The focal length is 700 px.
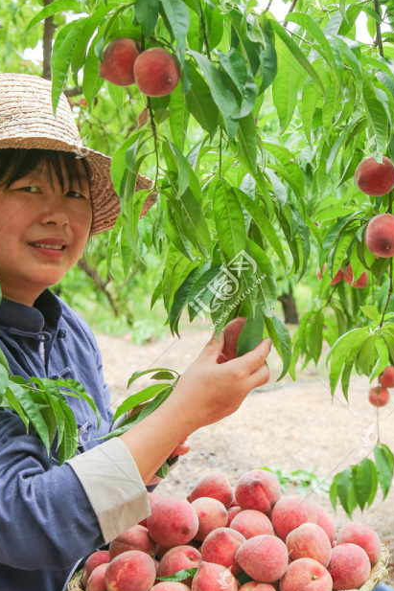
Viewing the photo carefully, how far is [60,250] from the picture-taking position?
1.22 metres

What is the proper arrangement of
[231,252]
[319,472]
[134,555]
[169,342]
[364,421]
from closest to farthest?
[231,252] → [134,555] → [319,472] → [364,421] → [169,342]

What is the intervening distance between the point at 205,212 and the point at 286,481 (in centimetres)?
185

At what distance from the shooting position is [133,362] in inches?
212

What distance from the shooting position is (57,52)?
791 mm

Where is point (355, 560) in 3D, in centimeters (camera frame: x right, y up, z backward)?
(24, -40, -106)

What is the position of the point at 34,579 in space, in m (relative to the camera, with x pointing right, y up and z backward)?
(-0.25, -0.44, -1.11)

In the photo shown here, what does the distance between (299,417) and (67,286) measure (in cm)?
167

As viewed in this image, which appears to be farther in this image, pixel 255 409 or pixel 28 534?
pixel 255 409

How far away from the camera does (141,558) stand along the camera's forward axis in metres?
1.05

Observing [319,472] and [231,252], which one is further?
[319,472]

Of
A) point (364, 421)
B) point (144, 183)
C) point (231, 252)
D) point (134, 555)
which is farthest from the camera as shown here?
point (364, 421)

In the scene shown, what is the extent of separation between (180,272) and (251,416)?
3.06 m

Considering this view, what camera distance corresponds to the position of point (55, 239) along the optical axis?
47.4 inches

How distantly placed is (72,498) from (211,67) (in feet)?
1.98

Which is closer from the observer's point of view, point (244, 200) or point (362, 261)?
point (244, 200)

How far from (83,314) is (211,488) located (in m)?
4.68

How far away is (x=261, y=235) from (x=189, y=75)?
1.27ft

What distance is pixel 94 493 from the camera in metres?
0.97

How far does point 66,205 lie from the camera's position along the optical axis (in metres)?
1.23

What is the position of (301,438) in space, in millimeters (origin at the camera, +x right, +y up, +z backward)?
(547, -747, -3651)

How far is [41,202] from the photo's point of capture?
47.3 inches

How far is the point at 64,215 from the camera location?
1.20m
